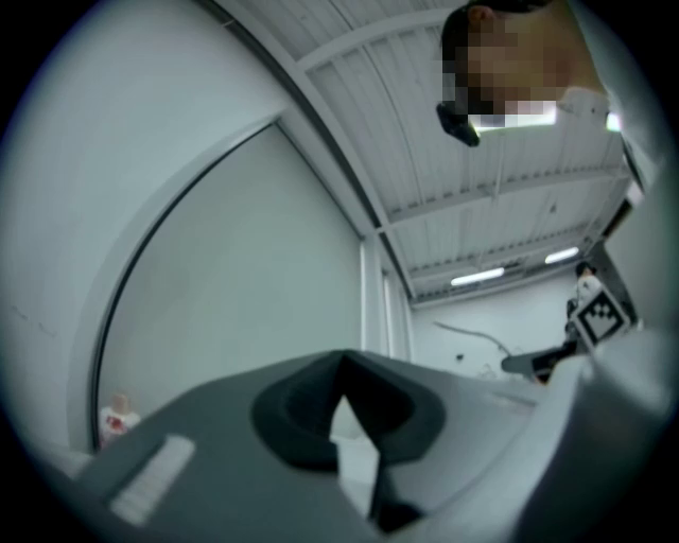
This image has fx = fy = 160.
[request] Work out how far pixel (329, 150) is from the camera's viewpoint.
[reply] 1.19 m
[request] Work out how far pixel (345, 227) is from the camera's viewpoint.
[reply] 1.58 m
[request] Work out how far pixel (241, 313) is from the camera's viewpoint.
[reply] 0.49 m
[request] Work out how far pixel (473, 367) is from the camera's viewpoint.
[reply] 2.88 m
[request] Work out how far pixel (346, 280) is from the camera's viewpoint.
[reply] 1.32 m
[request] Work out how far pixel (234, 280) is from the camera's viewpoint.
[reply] 0.50 m
